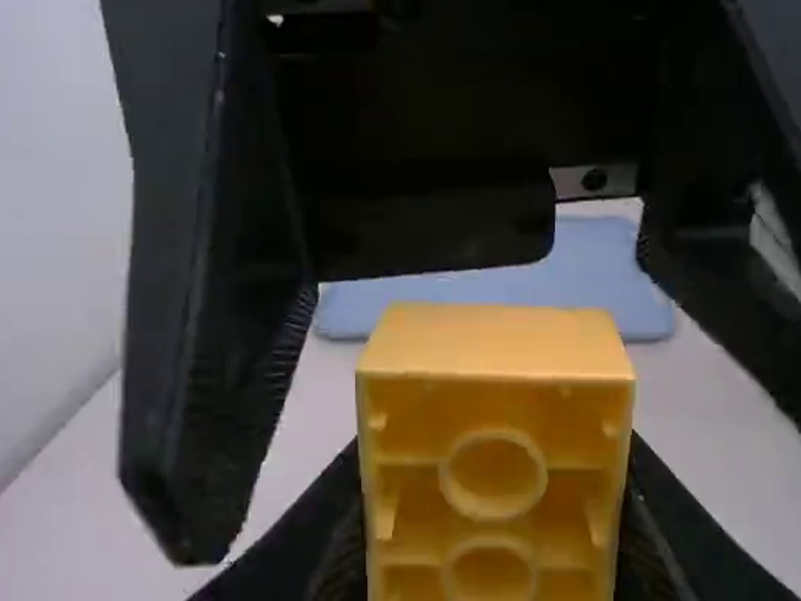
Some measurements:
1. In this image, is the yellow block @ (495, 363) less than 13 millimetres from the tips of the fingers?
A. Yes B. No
B. No
